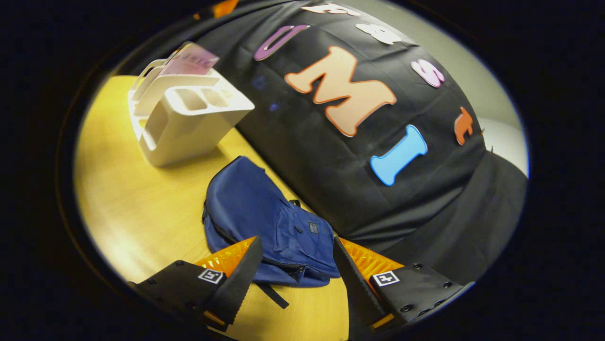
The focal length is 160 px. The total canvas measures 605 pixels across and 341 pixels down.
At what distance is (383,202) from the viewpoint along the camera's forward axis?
62.4 cm

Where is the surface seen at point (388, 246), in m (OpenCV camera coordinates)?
(0.506, 0.483, 0.704)

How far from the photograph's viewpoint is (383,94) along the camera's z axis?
0.461m

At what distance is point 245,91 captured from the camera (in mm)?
549

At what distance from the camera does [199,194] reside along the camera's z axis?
287 millimetres

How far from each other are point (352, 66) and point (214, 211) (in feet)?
2.277

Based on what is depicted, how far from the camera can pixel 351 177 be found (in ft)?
1.995

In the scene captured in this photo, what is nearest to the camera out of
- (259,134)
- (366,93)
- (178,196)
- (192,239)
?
(192,239)

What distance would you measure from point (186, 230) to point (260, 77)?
0.671 m

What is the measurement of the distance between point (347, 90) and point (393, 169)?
0.414 m

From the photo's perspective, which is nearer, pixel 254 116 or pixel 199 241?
pixel 199 241

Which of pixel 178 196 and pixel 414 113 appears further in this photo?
pixel 414 113

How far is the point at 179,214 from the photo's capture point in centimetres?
21.6

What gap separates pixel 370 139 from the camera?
0.547 meters

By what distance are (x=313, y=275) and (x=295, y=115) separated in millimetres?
589

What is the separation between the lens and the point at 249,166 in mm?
329

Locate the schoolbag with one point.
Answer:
[264, 227]

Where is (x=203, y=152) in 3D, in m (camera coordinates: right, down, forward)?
(-0.271, -0.067, 0.344)
